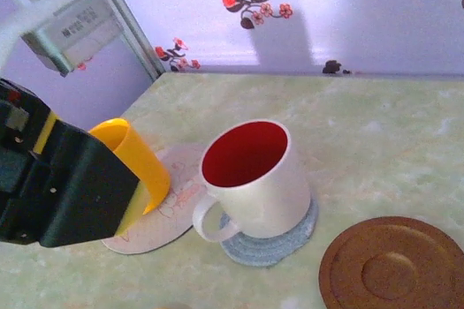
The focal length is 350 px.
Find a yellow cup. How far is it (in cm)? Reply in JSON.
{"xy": [115, 132], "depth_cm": 40.7}
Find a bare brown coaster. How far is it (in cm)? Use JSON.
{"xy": [392, 272], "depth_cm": 26.8}
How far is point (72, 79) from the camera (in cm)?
62.3
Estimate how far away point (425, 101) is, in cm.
37.5
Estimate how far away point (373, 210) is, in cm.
31.7
